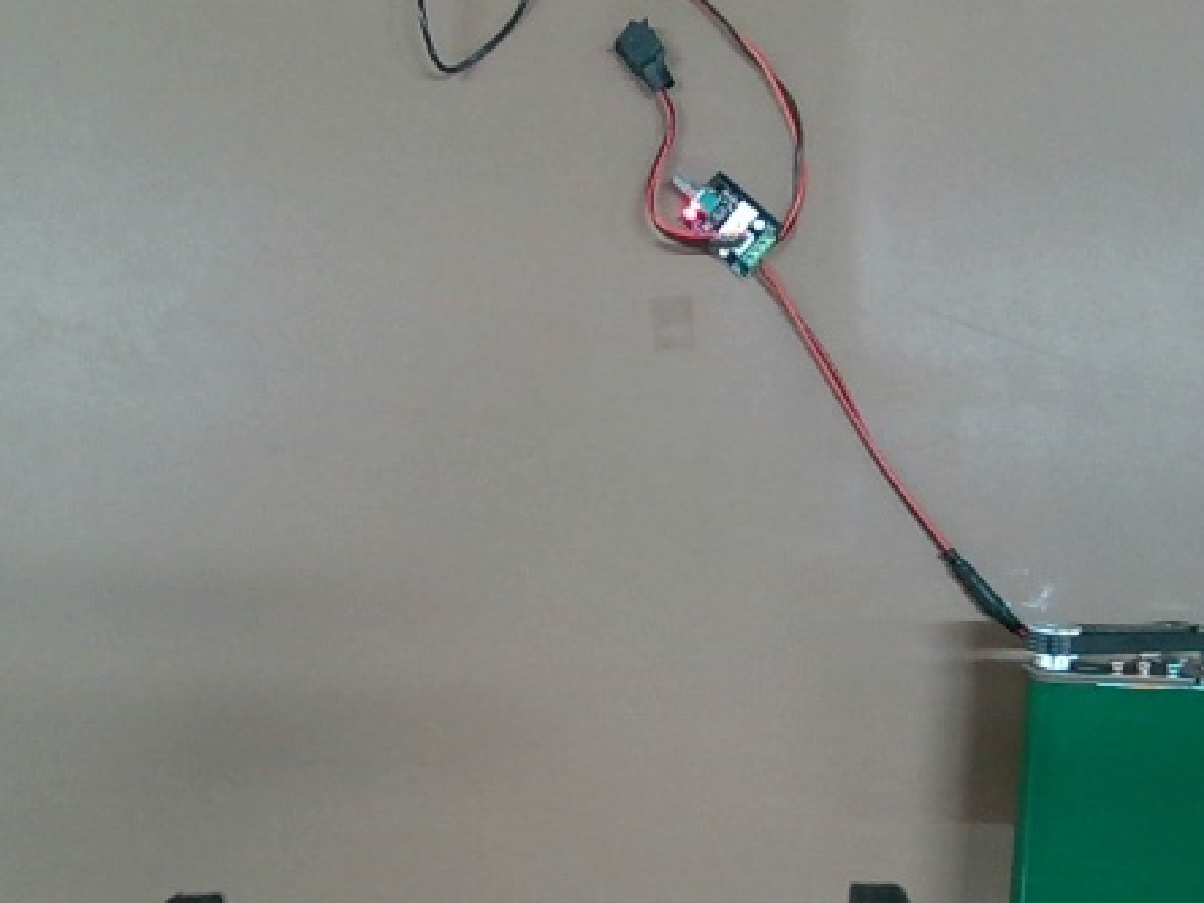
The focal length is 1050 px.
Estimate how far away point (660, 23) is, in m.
0.57
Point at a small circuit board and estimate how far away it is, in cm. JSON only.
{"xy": [719, 207], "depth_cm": 56.9}
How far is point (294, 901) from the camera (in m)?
0.61
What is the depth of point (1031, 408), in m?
0.58
